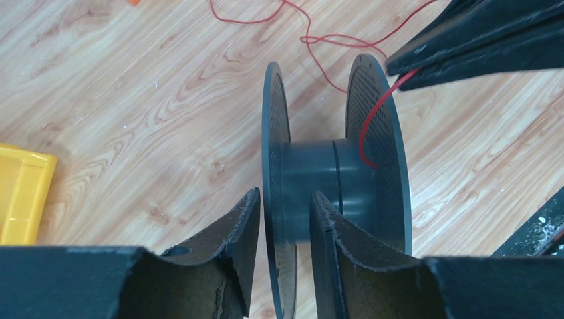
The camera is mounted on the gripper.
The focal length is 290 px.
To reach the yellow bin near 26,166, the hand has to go left.
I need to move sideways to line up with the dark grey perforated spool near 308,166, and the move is 0.014 m to the right.
